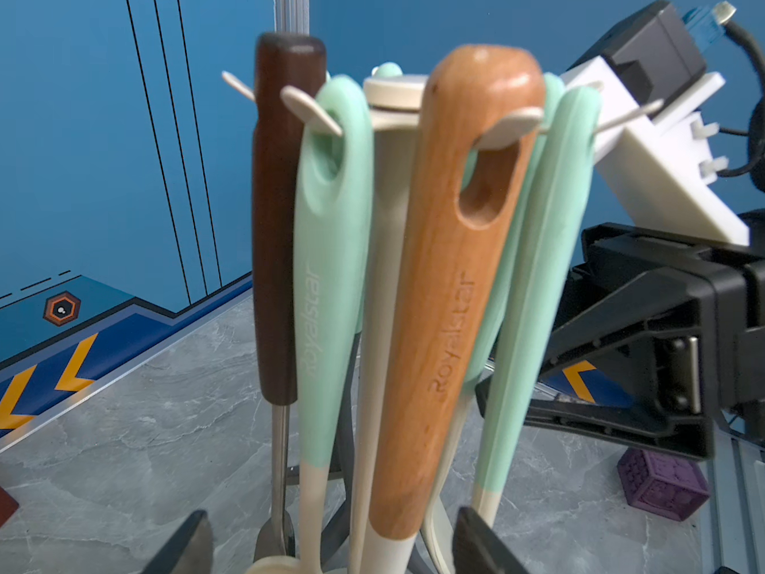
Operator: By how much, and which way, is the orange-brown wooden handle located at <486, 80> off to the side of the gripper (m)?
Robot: 0.025 m right
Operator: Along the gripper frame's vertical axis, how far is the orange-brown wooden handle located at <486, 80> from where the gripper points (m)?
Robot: 0.091 m up
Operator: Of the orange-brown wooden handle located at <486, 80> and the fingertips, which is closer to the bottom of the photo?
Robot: the fingertips
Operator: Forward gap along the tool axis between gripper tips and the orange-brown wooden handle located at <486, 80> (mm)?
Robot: 12 mm
